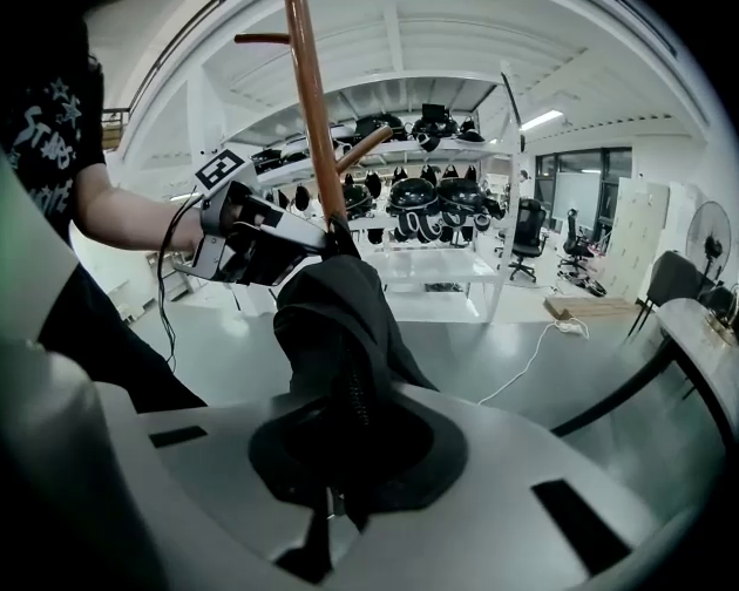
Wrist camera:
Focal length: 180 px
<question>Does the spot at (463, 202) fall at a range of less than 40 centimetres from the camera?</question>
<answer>no</answer>
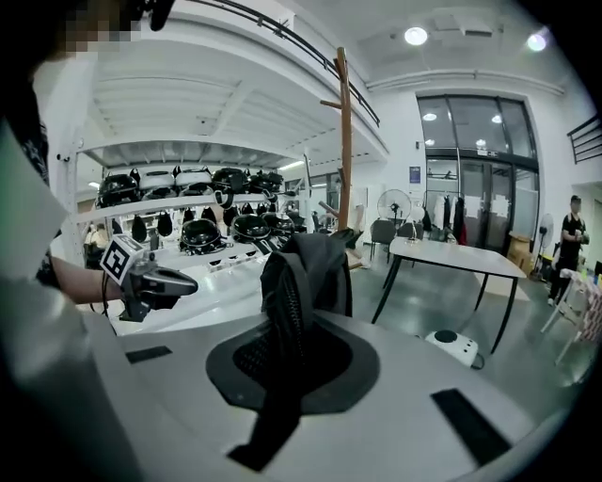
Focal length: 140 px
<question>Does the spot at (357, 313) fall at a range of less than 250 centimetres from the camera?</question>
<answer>yes</answer>
